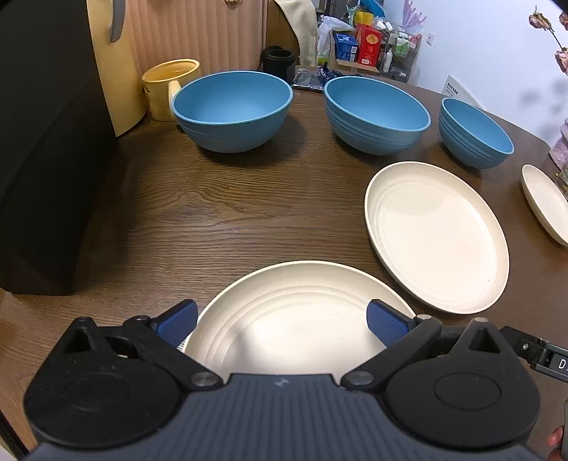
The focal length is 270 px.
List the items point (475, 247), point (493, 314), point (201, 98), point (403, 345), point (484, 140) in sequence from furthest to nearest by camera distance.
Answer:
point (484, 140) → point (201, 98) → point (475, 247) → point (493, 314) → point (403, 345)

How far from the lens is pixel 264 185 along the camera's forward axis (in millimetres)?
301

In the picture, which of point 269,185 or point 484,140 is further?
point 484,140

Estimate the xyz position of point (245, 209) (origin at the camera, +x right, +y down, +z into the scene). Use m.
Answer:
(-0.042, -0.030, 0.282)

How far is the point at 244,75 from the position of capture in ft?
1.07

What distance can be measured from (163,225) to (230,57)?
1.093 ft

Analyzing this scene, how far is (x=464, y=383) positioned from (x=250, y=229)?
9.36 inches

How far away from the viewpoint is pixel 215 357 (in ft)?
0.62

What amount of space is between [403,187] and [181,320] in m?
0.29

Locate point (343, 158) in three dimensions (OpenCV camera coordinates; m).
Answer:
(0.078, -0.104, 0.337)

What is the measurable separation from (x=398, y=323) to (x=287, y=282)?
0.12 m

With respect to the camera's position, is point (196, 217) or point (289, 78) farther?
point (289, 78)

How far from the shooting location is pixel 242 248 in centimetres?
25.5

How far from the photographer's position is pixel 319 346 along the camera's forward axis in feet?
0.66

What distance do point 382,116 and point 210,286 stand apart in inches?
13.63

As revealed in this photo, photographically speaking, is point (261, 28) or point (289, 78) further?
point (289, 78)

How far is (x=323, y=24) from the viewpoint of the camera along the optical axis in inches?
64.49

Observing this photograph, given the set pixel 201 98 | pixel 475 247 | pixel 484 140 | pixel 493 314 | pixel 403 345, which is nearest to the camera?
pixel 403 345

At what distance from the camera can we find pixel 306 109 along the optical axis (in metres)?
0.40

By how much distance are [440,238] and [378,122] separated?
208 mm

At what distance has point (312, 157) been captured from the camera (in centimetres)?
33.4

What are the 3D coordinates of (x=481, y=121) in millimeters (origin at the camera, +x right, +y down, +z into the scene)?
(369, -216, 359)

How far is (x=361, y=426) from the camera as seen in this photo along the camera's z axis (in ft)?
0.14
